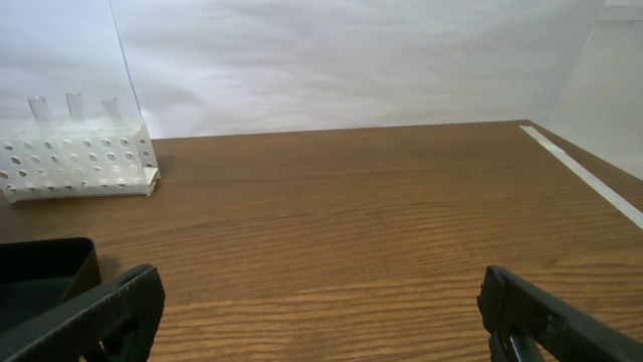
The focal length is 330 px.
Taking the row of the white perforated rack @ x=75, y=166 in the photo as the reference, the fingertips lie below it.
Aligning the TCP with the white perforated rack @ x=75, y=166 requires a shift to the left.
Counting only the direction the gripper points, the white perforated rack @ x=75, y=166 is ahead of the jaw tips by 0.27 metres.
